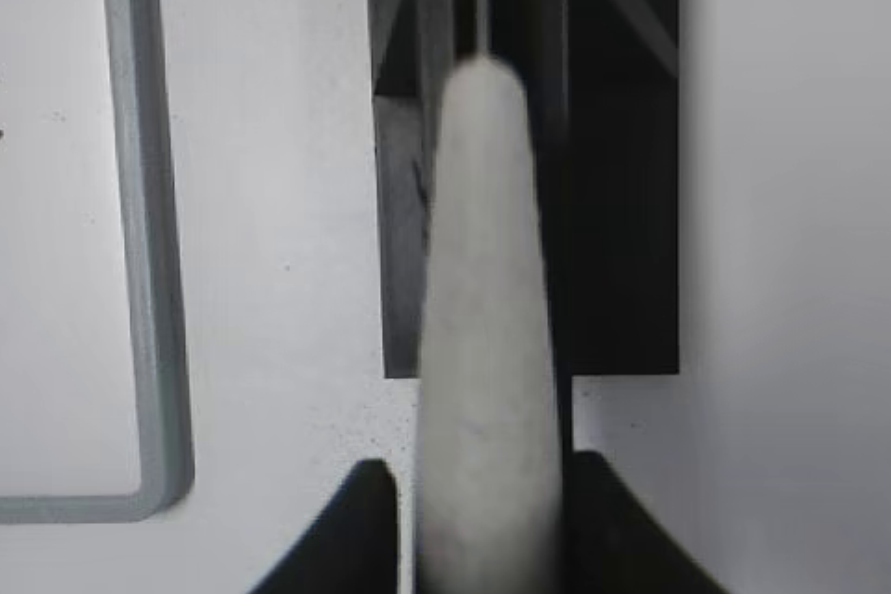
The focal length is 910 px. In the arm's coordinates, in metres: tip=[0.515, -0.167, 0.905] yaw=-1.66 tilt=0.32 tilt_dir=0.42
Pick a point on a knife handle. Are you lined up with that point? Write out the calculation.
Knife handle: at (487, 392)
Where the gripper would land: (477, 532)
Gap right in the picture ≈ 0.004 m
Gap up in the picture ≈ 0.023 m
Picture right, in the arm's axes = (cos(yaw), sin(yaw)) = (cos(-1.66), sin(-1.66)) = (-0.089, -0.996)
Picture up, in the arm's axes = (-sin(yaw), cos(yaw)) = (0.996, -0.089)
Move = gap right × picture right + gap up × picture up = 0.004 × (-0.089, -0.996) + 0.023 × (0.996, -0.089) = (0.023, -0.006) m
Goal = tip + move = (0.515, -0.167) + (0.023, -0.006) = (0.538, -0.173) m
Distance to move = √(0.023² + (-0.006)²) = 0.024 m
Lined up (within 0.02 m)? 0.024 ≥ 0.02, so no
